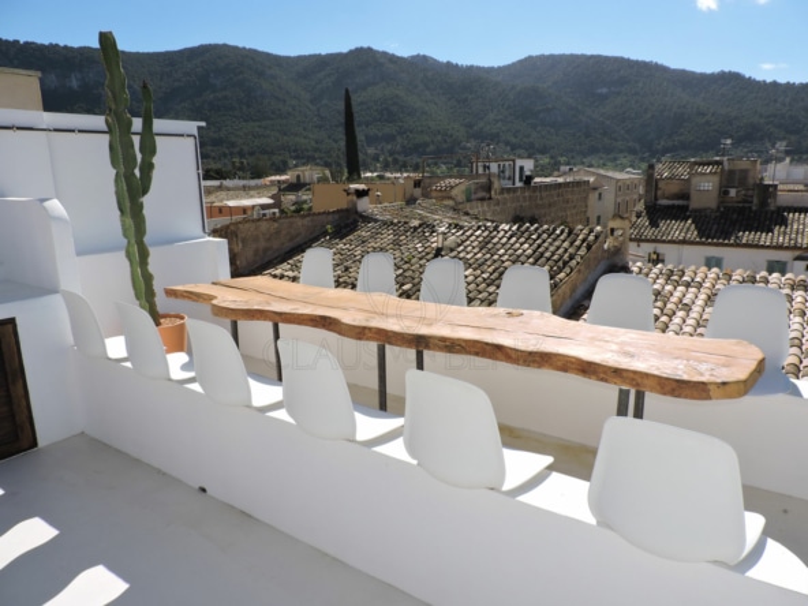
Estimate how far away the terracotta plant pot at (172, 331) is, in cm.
434.0
